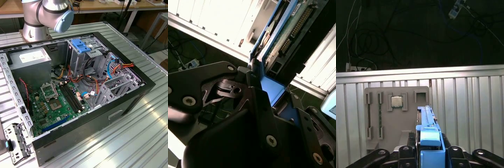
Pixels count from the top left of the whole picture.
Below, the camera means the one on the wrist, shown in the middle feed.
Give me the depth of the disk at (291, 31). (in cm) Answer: approximately 11.4 cm
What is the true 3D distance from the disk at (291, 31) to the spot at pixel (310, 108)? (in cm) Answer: approximately 6.9 cm
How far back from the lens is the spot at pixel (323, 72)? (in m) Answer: approximately 0.465 m
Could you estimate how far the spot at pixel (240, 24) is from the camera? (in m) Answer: approximately 0.408 m
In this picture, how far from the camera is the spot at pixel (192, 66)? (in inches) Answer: approximately 55.4 in
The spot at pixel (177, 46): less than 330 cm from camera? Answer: yes
